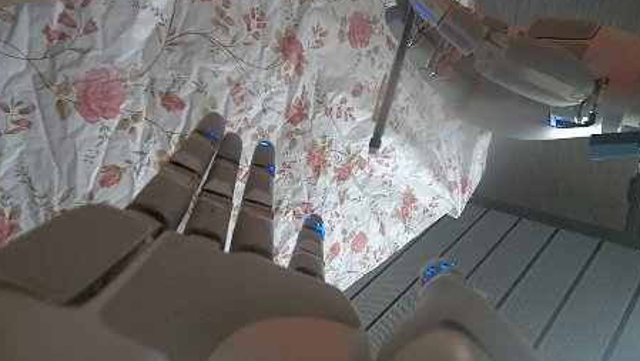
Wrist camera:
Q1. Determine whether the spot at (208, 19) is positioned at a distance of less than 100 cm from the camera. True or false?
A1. True.

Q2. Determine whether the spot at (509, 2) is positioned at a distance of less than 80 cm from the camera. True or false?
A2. False.

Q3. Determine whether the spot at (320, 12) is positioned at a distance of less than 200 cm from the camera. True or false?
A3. True.

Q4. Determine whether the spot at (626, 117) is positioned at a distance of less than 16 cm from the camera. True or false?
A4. False.

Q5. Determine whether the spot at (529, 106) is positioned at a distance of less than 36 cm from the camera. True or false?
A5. True.

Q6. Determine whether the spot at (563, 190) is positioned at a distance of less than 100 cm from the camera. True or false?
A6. False.

